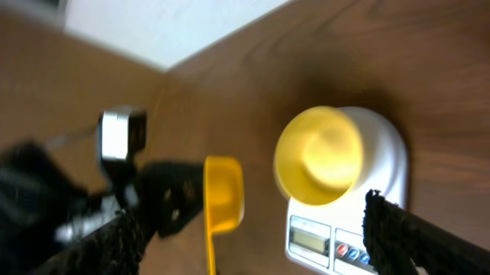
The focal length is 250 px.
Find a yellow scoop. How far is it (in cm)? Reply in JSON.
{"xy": [223, 176], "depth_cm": 19.9}
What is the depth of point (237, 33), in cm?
64.3
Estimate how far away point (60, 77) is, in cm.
76.3
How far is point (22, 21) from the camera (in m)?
0.717
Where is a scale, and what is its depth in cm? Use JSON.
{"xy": [325, 247], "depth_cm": 32.4}
